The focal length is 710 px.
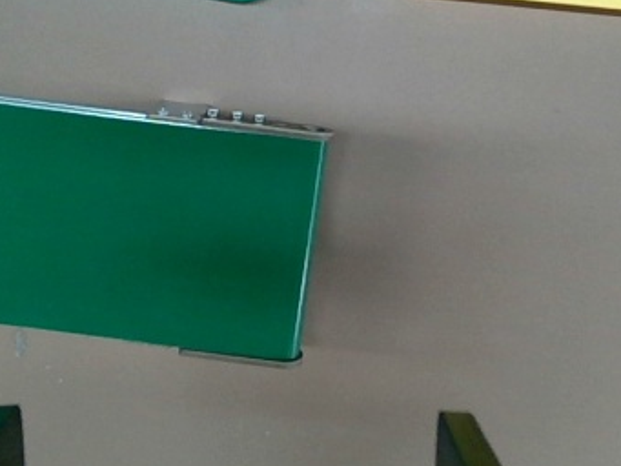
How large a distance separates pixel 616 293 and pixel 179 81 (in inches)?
14.04

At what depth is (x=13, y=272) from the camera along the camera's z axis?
0.453m

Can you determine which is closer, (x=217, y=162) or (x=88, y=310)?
(x=217, y=162)

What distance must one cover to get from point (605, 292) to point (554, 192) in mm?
89

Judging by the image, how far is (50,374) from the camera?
1.828ft

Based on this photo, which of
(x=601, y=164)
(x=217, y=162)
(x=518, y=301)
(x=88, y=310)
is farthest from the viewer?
(x=518, y=301)

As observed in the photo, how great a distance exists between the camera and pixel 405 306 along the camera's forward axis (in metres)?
0.539

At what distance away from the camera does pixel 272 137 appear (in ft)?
1.406

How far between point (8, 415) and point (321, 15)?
1.250 ft

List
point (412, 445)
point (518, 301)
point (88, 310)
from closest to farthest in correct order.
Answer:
point (88, 310), point (518, 301), point (412, 445)

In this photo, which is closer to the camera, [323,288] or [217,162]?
[217,162]

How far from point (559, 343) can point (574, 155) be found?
0.146 meters

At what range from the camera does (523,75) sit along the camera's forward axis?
48.4cm

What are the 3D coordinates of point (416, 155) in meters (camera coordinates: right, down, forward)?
(0.075, -0.056, 0.502)

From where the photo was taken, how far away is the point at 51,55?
0.476 meters

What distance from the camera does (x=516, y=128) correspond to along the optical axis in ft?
1.626

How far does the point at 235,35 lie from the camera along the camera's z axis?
1.552 feet

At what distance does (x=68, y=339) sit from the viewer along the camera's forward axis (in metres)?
0.548

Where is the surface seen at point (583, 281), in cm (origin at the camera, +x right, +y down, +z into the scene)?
(20.2, 3.5, 53.3)

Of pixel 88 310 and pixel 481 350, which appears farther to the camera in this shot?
pixel 481 350

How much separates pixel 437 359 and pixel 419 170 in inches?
5.93

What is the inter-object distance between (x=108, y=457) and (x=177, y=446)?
2.29 inches

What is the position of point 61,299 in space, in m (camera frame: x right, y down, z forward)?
(-0.163, 0.043, 0.459)
